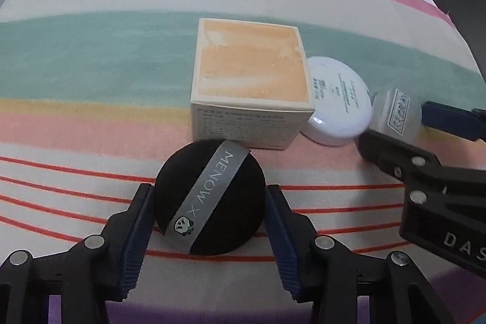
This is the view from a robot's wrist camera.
Operator: The white round compact stays where it is. Does the orange-topped square box at (x=251, y=95) need to be moved left or right to reach it?
Robot: right
Operator: Is the orange-topped square box at (x=251, y=95) less than 3cm wide from edge to edge? Return a boolean.
Robot: false
